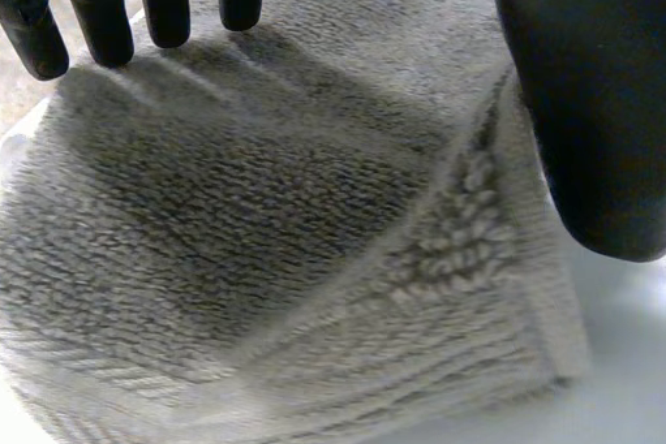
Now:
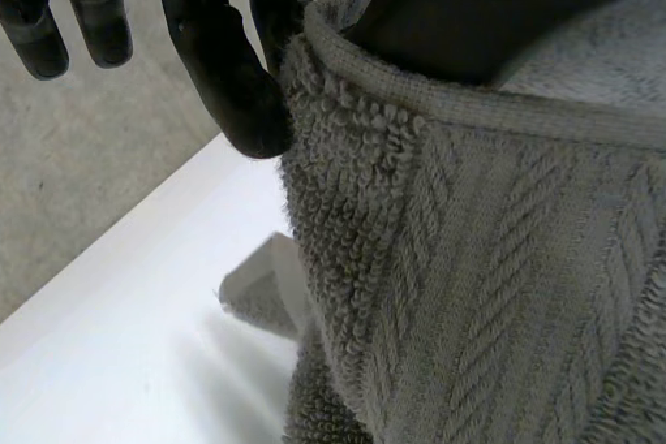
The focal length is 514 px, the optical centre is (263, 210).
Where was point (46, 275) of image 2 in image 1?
out of view
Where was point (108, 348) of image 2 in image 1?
out of view
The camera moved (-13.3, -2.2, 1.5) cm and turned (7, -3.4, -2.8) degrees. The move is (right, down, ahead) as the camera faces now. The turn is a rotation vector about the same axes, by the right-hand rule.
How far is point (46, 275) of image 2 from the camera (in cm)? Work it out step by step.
In image 1: out of view, so can't triangulate
Depth: about 66.6 cm
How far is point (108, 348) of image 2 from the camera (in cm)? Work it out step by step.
In image 1: out of view, so can't triangulate
Depth: about 41.2 cm
